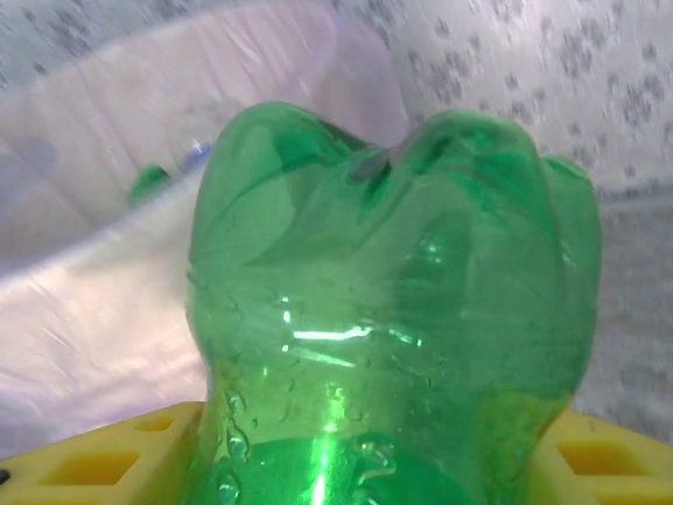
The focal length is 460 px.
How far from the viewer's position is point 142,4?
16.30 inches

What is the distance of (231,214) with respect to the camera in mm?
73

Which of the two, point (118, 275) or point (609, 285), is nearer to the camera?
point (118, 275)

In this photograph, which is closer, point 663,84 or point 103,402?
point 103,402

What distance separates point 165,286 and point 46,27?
43.4cm

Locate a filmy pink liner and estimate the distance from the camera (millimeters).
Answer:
(137, 141), 364 millimeters

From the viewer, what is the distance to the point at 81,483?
0.07 meters

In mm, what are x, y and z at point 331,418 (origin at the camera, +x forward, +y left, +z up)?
(62, 1, -23)

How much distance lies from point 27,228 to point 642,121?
54.5 cm

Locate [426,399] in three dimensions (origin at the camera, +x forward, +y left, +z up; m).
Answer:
(0.065, -0.013, -0.021)

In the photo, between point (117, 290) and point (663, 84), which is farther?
point (663, 84)

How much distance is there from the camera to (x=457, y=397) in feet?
0.22

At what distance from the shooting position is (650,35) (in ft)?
1.27

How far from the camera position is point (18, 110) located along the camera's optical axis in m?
0.31

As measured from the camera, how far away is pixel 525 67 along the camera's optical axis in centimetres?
41.8

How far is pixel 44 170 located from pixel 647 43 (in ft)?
1.66

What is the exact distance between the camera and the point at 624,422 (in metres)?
0.33
